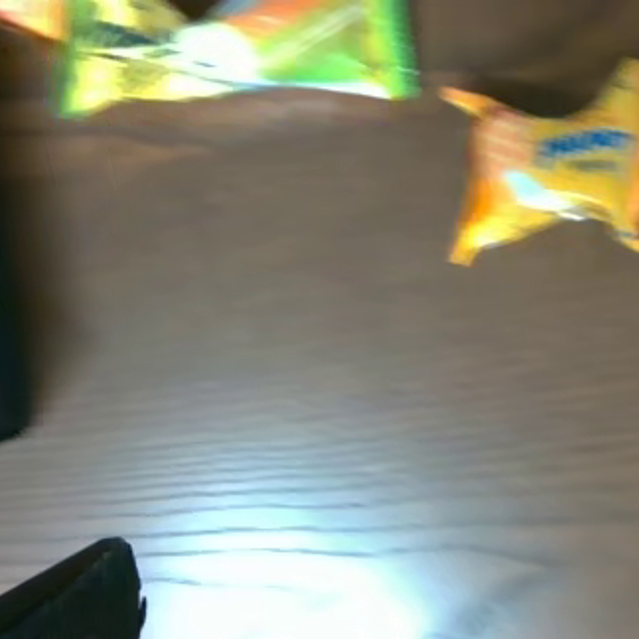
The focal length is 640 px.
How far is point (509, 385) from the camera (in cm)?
24.3
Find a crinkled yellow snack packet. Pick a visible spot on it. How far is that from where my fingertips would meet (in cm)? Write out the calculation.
Where the fingertips would meet: pixel (415, 587), depth: about 9.5 cm
Crinkled yellow snack packet: pixel (275, 42), depth: about 21.4 cm
Ahead = object depth - fingertip depth = 21.4 - 9.5 = 11.9 cm
Right of the fingertips: about -4.7 cm
Down from the fingertips: about -13.9 cm
Distance = sqrt(ahead^2 + right^2 + down^2) = sqrt(11.9^2 + (-4.7)^2 + (-13.9)^2) = 18.9 cm
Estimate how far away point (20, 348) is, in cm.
25.7
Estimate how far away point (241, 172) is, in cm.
24.7
